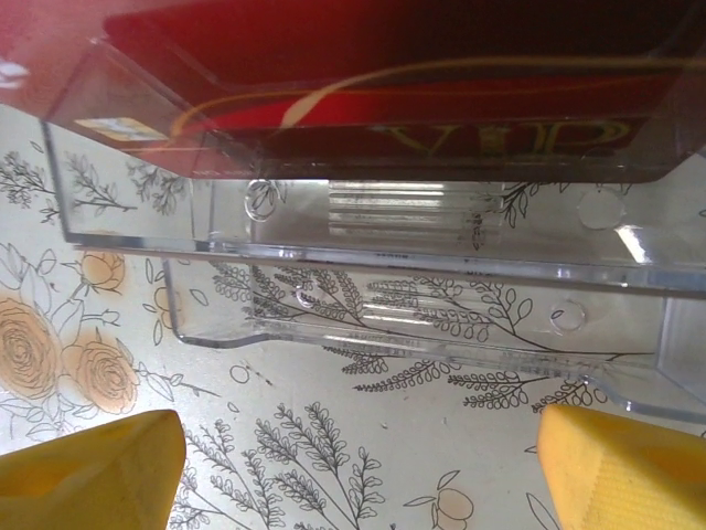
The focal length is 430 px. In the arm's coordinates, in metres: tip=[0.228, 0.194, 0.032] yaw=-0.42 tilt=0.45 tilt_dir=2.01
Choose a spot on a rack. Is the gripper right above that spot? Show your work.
Rack: at (419, 287)
Where the gripper would land: (387, 390)
Offset right in the picture ~ 0.008 m
Offset up in the picture ~ 0.028 m
Picture right, in the arm's axes = (cos(yaw), sin(yaw)) = (cos(-0.42), sin(-0.42)) = (0.913, -0.408)
Picture up, in the arm's axes = (-sin(yaw), cos(yaw)) = (0.408, 0.913)
Move = offset right * picture right + offset up * picture up = 0.008 * (0.913, -0.408) + 0.028 * (0.408, 0.913) = (0.019, 0.022) m
Target = tip + move = (0.228, 0.194) + (0.019, 0.022) = (0.247, 0.216) m
Length of the move = sqrt(0.019**2 + 0.022**2) = 0.029 m
Lined up (within 0.02 m)? 0.029 >= 0.02, so no
